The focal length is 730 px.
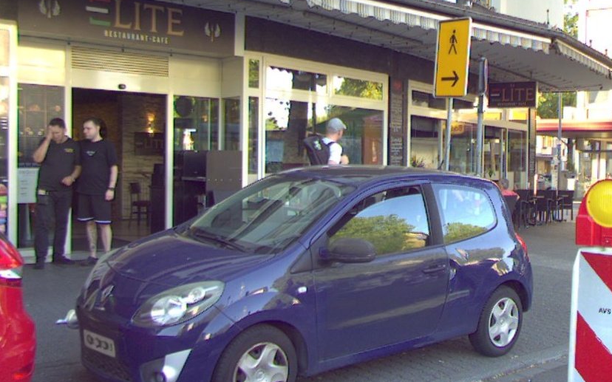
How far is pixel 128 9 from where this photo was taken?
999 centimetres

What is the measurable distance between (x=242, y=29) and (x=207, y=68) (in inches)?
35.5

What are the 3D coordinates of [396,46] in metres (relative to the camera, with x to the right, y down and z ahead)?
(1.74, -2.63, 13.73)

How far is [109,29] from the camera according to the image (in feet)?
32.3

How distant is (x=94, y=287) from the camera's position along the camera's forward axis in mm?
4779

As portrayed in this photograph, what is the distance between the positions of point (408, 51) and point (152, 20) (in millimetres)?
5736

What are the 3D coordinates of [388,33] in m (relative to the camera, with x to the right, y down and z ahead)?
(1.41, -2.55, 12.23)

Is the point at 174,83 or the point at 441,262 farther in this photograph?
the point at 174,83

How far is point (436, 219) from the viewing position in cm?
539

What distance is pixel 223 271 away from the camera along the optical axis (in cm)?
441

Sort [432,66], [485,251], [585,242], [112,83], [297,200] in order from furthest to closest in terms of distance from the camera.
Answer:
1. [112,83]
2. [432,66]
3. [485,251]
4. [297,200]
5. [585,242]

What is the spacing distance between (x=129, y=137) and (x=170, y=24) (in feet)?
22.3

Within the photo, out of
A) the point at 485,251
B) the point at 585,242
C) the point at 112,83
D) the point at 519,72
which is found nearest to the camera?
the point at 585,242

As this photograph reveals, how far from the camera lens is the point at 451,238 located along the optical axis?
5446 millimetres

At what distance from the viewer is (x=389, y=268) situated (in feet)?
16.6

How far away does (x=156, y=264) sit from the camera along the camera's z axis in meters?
4.64

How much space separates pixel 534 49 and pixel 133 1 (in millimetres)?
8064

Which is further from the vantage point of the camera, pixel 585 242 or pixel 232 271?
pixel 232 271

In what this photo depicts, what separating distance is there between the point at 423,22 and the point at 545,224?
28.0ft

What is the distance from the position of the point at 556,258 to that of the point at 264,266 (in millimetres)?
7800

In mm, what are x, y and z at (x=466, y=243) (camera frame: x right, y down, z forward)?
(1240, 389, 5544)

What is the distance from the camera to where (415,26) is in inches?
474
